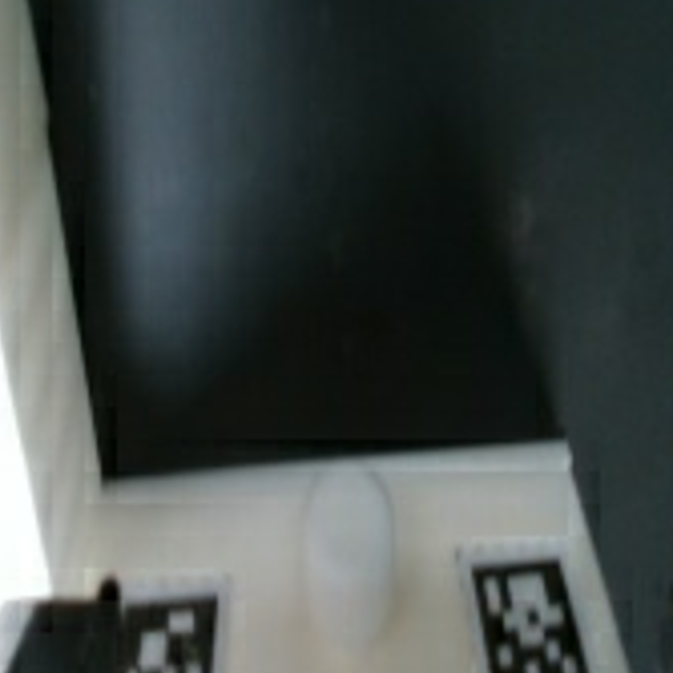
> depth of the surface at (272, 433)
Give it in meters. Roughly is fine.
0.15
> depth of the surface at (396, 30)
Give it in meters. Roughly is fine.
0.12
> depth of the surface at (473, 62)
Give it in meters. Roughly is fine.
0.13
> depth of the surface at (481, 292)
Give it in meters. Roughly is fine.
0.14
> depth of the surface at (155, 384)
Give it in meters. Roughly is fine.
0.15
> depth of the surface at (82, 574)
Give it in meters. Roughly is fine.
0.14
